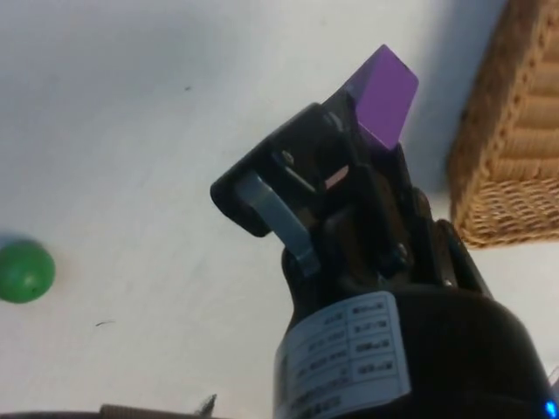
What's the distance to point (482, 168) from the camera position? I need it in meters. roughly 0.367 m
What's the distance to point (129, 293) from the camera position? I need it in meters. roughly 0.447 m
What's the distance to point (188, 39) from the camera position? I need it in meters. roughly 0.335 m
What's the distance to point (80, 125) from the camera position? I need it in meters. roughly 0.352 m
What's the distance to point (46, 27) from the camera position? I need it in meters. roughly 0.313 m
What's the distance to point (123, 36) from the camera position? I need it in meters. roughly 0.325 m
